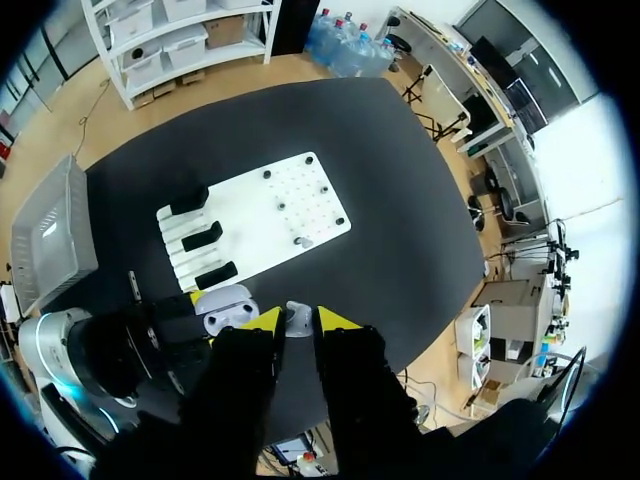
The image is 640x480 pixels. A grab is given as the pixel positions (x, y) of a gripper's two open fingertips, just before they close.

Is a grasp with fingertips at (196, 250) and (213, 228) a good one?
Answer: No

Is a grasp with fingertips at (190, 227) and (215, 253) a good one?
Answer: Yes

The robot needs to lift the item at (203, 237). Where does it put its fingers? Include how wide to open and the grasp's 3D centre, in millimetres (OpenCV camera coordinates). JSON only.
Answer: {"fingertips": [[200, 226], [209, 252]], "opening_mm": 42, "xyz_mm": [-152, 9, 289]}

